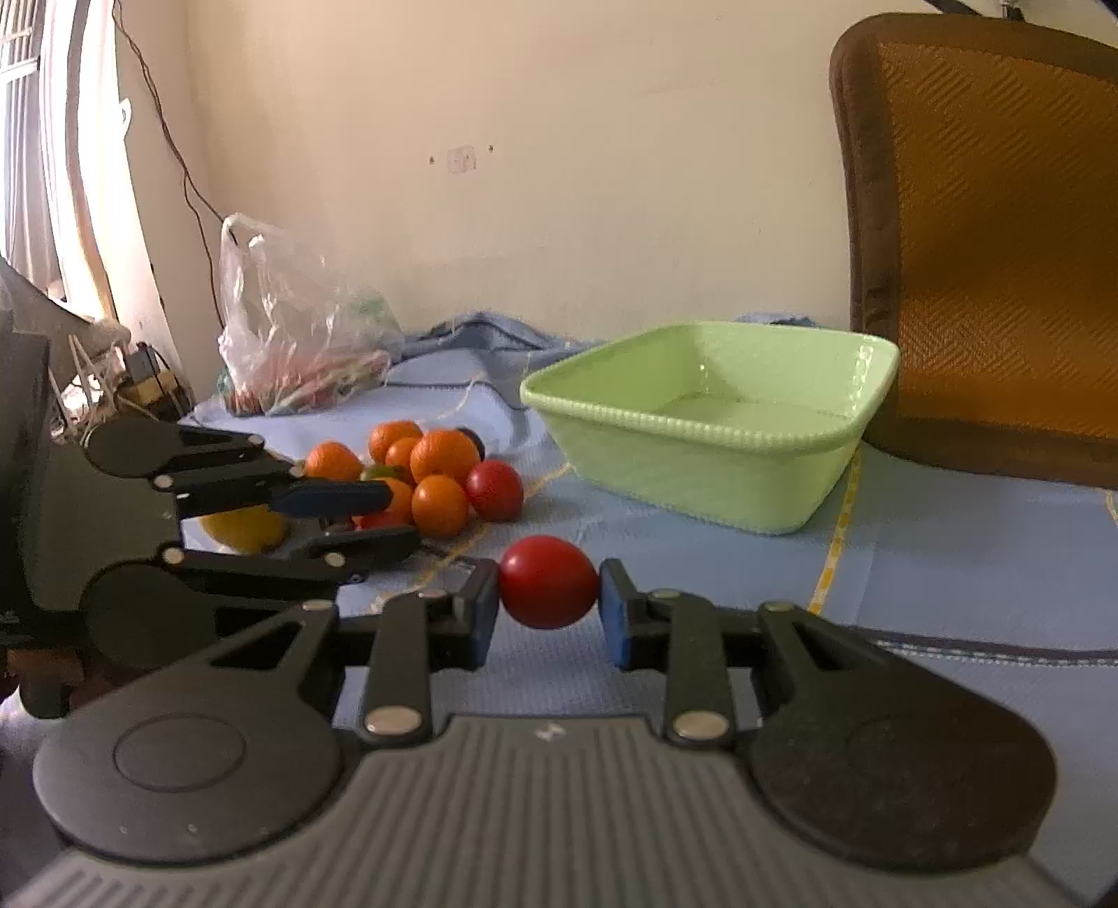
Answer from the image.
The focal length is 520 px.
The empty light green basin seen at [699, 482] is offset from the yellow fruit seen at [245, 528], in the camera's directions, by 231 millimeters right, 31 millimeters up and 48 millimeters back.
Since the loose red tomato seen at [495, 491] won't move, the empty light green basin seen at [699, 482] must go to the left in the image to meet it.
